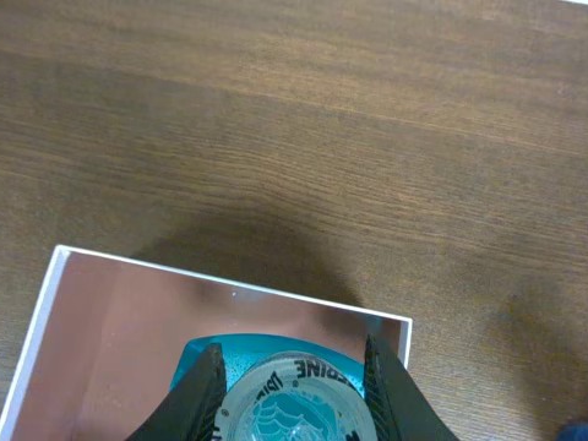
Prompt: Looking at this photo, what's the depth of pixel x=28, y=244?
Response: 29.4 cm.

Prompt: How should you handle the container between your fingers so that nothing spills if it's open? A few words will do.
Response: Keep it upright, grip gently

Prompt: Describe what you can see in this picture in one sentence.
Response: Seen from above, dark gripper fingers are around a teal bottle-like object with a round, white-marked top, over a shallow pinkish-brown box with pale edges on a brown wood-grain surface, with part of a dark object at the lower right edge.

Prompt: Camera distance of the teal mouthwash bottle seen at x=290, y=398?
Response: 8.0 cm.

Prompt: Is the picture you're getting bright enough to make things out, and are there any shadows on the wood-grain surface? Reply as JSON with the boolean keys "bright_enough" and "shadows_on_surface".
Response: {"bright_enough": true, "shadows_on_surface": true}

